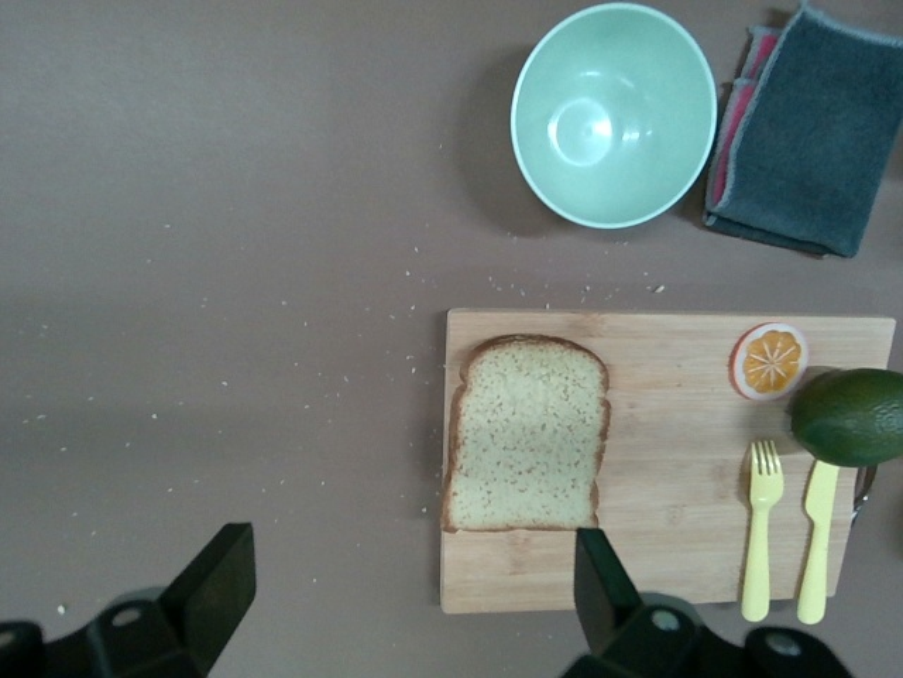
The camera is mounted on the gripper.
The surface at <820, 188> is two centimetres above the table.
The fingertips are twenty-three centimetres off the table.
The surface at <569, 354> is three centimetres above the table.
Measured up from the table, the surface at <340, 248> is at zero centimetres.
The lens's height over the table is thirty-seven centimetres.
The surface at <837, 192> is two centimetres above the table.
